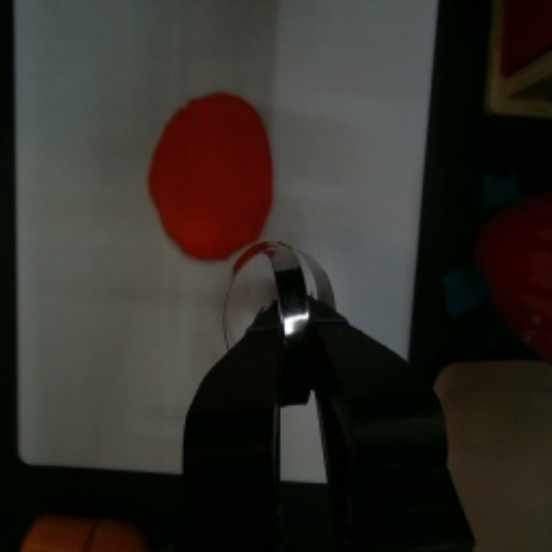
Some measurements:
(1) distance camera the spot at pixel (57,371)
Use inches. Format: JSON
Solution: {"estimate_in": 9.8}
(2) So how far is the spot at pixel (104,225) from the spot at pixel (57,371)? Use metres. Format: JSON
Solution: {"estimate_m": 0.090}
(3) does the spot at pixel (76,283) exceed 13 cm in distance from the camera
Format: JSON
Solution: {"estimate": true}
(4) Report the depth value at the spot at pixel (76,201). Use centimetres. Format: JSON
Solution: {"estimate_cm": 24.2}
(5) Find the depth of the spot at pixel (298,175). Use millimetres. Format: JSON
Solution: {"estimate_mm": 243}
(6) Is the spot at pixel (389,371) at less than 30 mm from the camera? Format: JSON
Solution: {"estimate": false}
